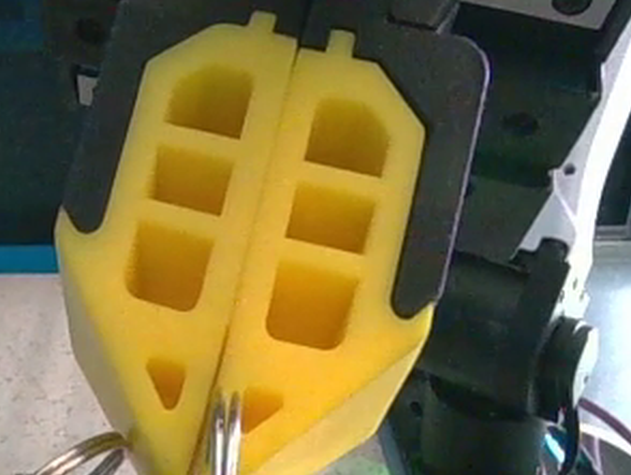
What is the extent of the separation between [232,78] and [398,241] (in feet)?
0.105

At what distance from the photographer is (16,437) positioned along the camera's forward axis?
485mm

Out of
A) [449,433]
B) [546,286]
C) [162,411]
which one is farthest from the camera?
[449,433]

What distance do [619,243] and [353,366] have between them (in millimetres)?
704

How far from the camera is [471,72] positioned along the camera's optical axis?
0.387ft

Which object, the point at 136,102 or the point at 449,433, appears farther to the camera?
the point at 449,433

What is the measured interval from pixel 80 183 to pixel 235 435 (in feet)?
0.127

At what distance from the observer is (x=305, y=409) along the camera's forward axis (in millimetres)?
104

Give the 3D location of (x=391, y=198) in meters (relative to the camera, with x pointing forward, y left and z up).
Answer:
(0.112, -0.010, 0.005)

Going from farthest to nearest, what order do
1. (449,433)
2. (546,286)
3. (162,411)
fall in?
(449,433)
(546,286)
(162,411)

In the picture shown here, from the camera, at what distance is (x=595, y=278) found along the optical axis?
0.703m

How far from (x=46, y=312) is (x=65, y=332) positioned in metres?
0.033

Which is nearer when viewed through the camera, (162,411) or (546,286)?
(162,411)

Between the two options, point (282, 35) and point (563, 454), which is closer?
point (282, 35)

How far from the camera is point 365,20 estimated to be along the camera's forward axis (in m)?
0.119

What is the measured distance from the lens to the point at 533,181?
162 millimetres

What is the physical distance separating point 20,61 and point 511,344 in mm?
460

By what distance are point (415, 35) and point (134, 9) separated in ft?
0.130

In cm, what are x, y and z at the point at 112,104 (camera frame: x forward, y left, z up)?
(11.2, 2.8, 1.8)

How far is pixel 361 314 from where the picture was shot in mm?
108

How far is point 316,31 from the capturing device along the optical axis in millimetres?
118

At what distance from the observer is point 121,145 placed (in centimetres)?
11.0

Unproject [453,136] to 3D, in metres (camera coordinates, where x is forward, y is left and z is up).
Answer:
(0.115, -0.018, 0.014)
